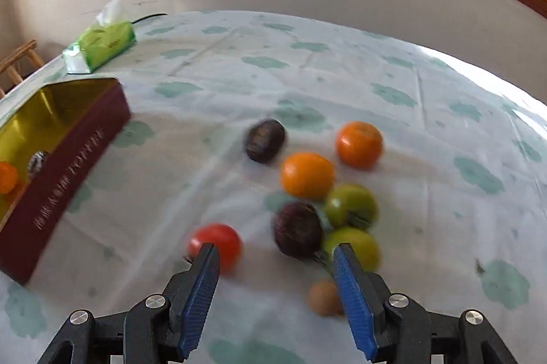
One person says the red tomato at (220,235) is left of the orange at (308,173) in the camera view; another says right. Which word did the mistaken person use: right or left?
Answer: right
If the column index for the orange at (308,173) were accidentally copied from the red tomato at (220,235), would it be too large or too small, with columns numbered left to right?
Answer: too small
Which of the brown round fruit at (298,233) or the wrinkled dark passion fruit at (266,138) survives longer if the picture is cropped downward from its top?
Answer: the brown round fruit
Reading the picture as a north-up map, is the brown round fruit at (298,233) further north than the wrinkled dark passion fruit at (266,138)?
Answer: no
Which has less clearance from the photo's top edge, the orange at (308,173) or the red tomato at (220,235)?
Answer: the orange
